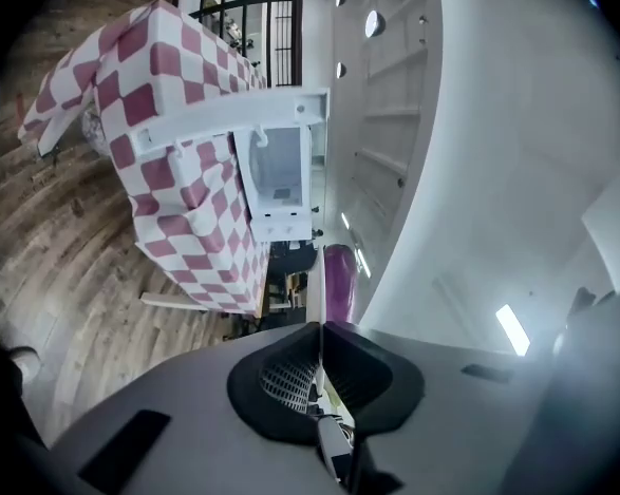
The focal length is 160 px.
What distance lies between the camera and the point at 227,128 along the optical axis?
0.472ft

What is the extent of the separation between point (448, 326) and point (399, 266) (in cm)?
163.5

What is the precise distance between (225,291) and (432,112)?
2041 millimetres

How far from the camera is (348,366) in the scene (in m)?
0.08

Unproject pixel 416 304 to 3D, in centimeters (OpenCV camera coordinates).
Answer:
(247.6, 135.4, 318.5)

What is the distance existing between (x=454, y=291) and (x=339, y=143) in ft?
18.23

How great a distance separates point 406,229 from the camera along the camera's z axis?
181.1cm

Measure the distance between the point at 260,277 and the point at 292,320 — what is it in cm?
160.4

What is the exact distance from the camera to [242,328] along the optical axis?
1.94m

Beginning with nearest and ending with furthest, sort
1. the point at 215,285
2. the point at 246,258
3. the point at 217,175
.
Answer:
the point at 217,175
the point at 215,285
the point at 246,258

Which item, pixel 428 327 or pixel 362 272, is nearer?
pixel 428 327

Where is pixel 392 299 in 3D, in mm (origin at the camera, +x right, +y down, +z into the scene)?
(1677, 1073, 2959)

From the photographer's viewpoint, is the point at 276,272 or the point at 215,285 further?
the point at 276,272

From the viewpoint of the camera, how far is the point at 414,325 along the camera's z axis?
3.16m

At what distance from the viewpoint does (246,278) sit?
0.59 meters

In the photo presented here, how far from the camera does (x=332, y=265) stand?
148 mm

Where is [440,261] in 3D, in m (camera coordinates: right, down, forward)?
(2.255, 0.250, 2.270)

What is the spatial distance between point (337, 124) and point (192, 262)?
6044 mm

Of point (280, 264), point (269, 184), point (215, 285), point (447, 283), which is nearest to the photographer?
point (215, 285)

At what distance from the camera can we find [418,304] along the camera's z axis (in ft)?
10.21

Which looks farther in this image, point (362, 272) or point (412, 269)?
point (362, 272)

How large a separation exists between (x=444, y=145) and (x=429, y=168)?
28.9cm

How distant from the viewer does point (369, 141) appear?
4.67 metres
